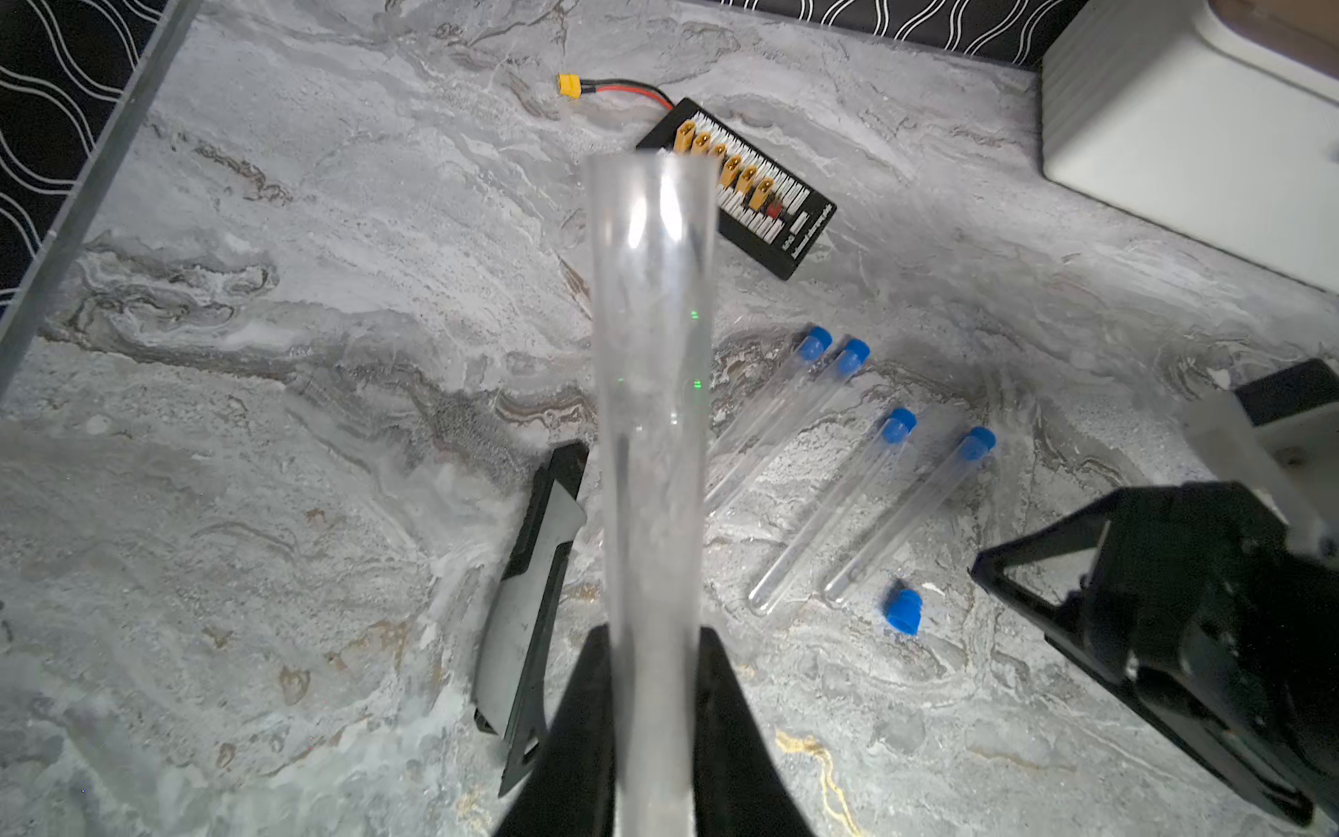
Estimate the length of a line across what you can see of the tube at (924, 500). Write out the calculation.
True span: about 15.6 cm
Endpoints: (828, 603), (990, 431)
Span in the image = sqrt((990 - 828)^2 + (603 - 431)^2) = 236 px
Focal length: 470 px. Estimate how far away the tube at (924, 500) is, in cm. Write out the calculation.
Depth = focal length * true span / span in the image = 470 * 15.6 / 236 = 31.1 cm
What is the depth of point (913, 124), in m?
0.427
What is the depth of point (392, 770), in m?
0.219
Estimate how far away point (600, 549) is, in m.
0.265
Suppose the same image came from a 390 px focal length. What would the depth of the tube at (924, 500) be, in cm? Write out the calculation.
Depth = focal length * true span / span in the image = 390 * 15.6 / 236 = 25.8 cm
